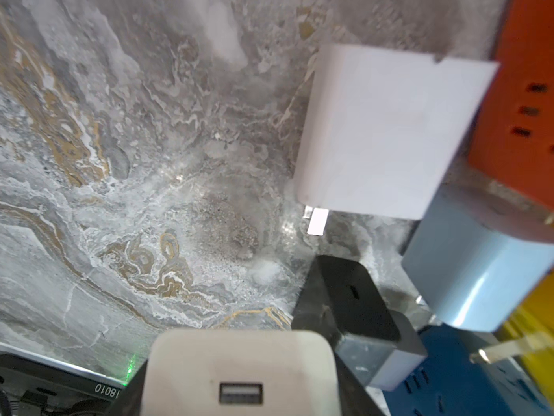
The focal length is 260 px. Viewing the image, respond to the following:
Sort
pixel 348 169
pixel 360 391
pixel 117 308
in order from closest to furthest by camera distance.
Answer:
pixel 360 391, pixel 348 169, pixel 117 308

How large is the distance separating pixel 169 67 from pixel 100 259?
10.7 centimetres

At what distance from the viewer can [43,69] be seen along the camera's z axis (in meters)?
0.10

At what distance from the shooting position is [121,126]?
11.0cm

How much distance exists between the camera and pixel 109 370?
0.619ft

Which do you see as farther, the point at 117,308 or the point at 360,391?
the point at 117,308

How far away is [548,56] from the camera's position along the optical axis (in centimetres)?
9.4

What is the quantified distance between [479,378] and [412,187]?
11.2 centimetres

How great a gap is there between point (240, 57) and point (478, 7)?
0.277ft

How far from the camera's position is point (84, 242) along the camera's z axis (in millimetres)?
135

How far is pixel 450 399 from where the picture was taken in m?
0.15

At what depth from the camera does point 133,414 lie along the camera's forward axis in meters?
0.07

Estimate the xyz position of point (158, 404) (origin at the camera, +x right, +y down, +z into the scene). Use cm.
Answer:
(-3.3, 5.1, 6.8)

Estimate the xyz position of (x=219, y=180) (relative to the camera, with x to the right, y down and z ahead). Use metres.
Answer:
(-0.028, -0.012, 0.125)

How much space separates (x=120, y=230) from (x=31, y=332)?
12.0 centimetres

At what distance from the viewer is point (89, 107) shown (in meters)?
0.10

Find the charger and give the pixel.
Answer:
(239, 387)

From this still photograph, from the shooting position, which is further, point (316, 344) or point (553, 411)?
point (553, 411)
